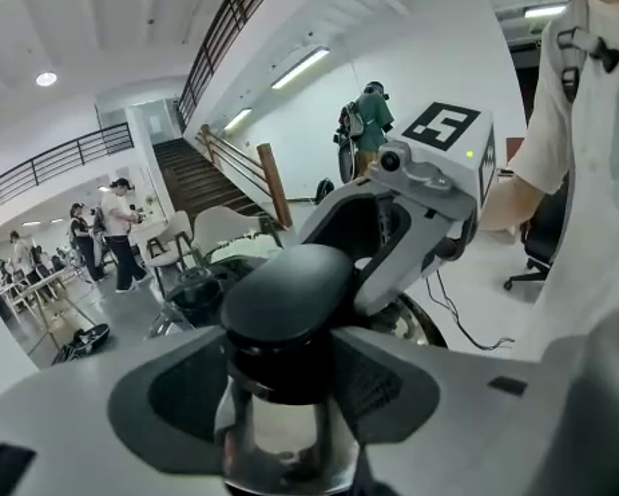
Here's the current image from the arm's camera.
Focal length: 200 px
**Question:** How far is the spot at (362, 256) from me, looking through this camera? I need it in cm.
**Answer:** It's 22 cm away.

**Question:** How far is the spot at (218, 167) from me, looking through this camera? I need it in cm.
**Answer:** It's 385 cm away.

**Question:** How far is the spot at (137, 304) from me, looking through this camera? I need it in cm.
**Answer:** It's 182 cm away.

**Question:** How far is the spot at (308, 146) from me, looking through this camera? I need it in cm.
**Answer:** It's 361 cm away.

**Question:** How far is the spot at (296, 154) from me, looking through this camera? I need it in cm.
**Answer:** It's 390 cm away.

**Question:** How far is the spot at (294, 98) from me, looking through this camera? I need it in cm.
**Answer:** It's 321 cm away.

